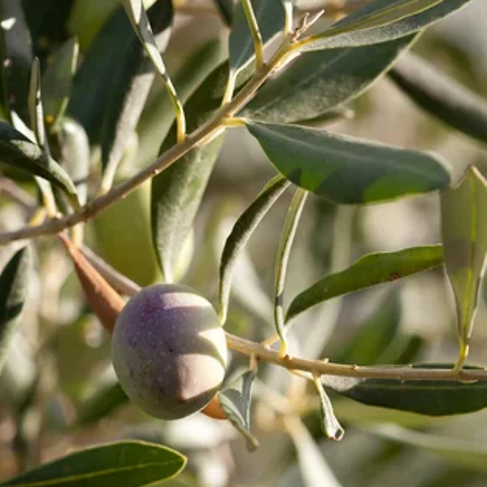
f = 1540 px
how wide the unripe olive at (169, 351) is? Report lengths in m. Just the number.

0.017

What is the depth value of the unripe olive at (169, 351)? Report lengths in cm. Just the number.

22.9

